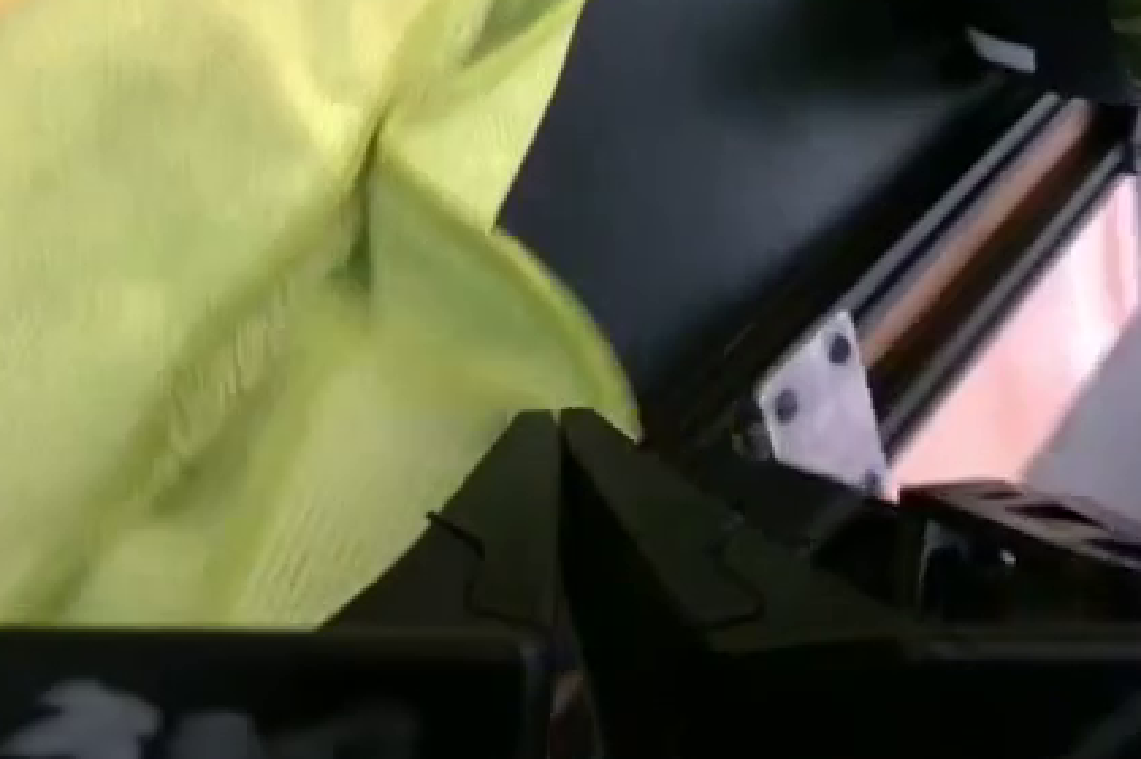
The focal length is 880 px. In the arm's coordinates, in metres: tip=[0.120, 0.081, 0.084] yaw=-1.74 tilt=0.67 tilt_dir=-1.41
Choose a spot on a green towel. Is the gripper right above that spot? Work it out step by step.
Green towel: pixel (74, 356)
Where the gripper would land: (277, 338)
Gap right in the image ≈ -0.040 m
Gap up in the image ≈ 0.004 m
Image right, in the arm's axes = (cos(yaw), sin(yaw)) = (cos(-1.74), sin(-1.74)) = (-0.168, -0.986)
Image up, in the arm's axes = (-sin(yaw), cos(yaw)) = (0.986, -0.168)
Move = gap right · image right + gap up · image up = -0.040 · (-0.168, -0.986) + 0.004 · (0.986, -0.168) = (0.011, 0.039) m
Goal = tip + move = (0.120, 0.081) + (0.011, 0.039) = (0.131, 0.120) m
Distance to move = √(0.011² + 0.039²) = 0.041 m
Lined up (within 0.02 m)? 0.041 ≥ 0.02, so no
